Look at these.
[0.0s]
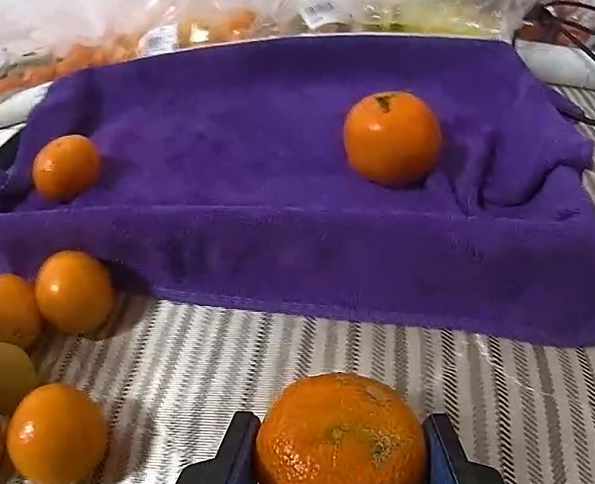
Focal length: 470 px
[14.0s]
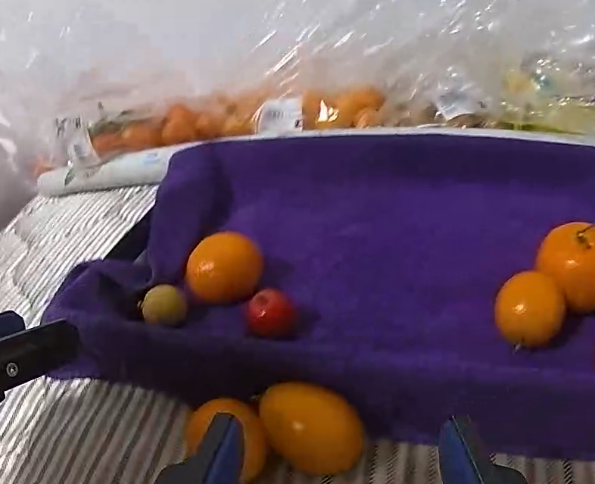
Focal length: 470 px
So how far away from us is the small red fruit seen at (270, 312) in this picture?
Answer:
21.7 centimeters
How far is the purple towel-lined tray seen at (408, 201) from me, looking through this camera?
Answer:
30.4 centimeters
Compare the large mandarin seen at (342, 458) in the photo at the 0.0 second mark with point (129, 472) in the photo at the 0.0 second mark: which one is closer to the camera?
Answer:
the large mandarin seen at (342, 458) in the photo at the 0.0 second mark
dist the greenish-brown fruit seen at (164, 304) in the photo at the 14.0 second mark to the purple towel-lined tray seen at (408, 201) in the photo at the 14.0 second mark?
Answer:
16.9 centimeters
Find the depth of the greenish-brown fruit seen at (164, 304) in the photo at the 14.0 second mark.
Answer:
23.9 centimeters
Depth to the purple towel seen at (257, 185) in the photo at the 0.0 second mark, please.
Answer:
22.5 centimeters
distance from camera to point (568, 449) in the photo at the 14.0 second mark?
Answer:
14.1 centimeters
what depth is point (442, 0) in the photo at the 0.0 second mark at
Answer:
30.2 centimeters
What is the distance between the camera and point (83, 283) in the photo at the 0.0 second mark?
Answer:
16.2 centimeters
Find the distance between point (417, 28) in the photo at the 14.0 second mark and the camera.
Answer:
38.8 centimeters
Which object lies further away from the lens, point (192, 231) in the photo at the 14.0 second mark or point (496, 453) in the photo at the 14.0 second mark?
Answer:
point (192, 231) in the photo at the 14.0 second mark
